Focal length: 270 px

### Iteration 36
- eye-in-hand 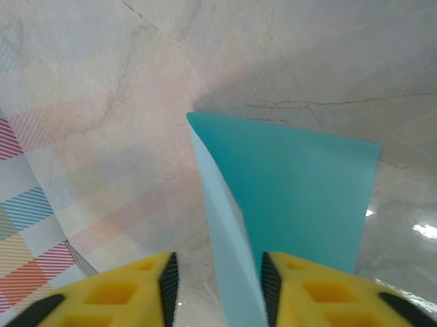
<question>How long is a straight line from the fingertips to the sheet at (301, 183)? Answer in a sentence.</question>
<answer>It measures 5.6 centimetres.</answer>

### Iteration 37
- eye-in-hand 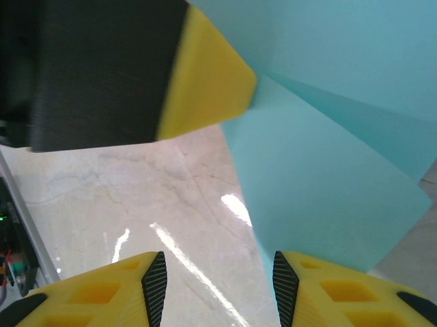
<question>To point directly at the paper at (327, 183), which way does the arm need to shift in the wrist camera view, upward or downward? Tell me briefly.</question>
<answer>Up, in its own frame.</answer>
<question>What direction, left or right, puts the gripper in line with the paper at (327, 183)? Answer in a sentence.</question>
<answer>It's right for the paper at (327, 183).</answer>
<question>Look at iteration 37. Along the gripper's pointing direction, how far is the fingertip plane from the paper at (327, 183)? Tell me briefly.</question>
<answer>Roughly 1.9 centimetres.</answer>
